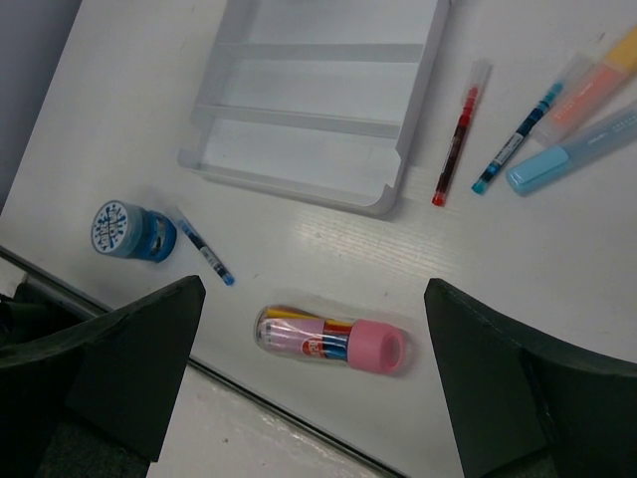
tool tip to the light-blue marker seen at (569, 151) along axis (centimeters) = 16.9
hand lateral shift for the light-blue marker seen at (569, 151) (centimeters; use signs: + is left) = -19.7
